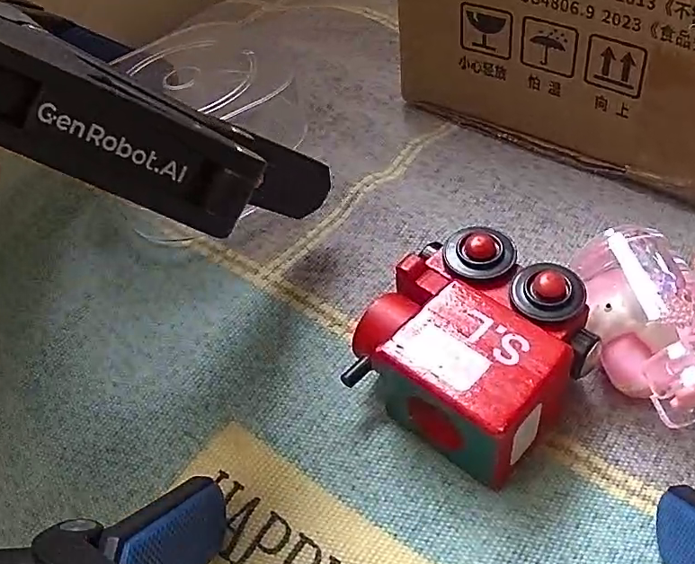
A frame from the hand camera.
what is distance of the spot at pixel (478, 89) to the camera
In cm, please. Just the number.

23.9

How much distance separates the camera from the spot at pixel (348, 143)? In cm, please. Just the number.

24.5

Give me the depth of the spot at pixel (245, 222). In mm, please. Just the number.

225

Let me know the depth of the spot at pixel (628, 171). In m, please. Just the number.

0.219

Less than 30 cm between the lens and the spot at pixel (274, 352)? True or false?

true

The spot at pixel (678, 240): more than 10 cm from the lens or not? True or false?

true

